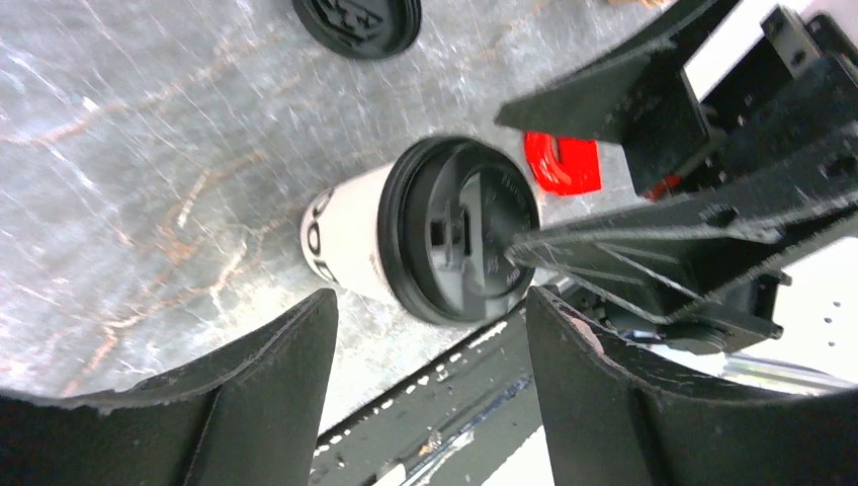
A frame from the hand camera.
The lateral move that lines the hand up with the black lid at pixel 456,205 is 1 cm to the right.
